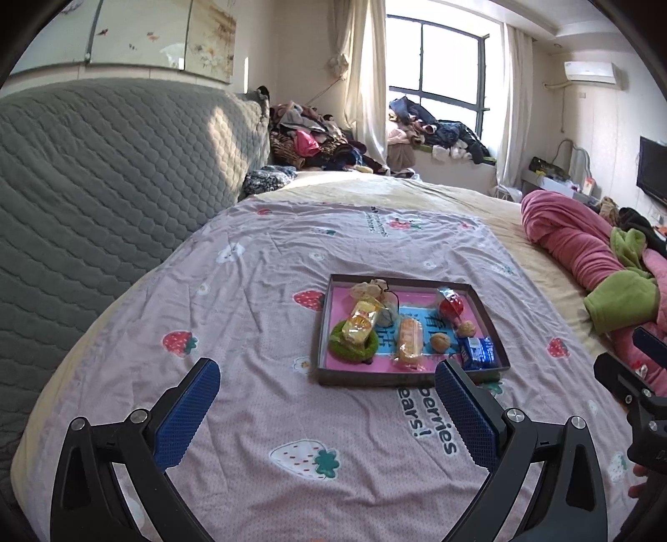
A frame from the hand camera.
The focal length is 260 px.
Input: Distance from camera: which is greater, the surface at x=338, y=220 or the surface at x=229, y=204?
Output: The surface at x=229, y=204
Input: Camera-to-surface at x=397, y=116 range?
Output: 233.3 centimetres
Input: Of the surface at x=415, y=106 and the surface at x=438, y=255, which lies nearer to the camera?
Output: The surface at x=438, y=255
Input: Report the point-to-point distance between the surface at x=249, y=224 and the surface at x=415, y=106.
Output: 292.4 centimetres
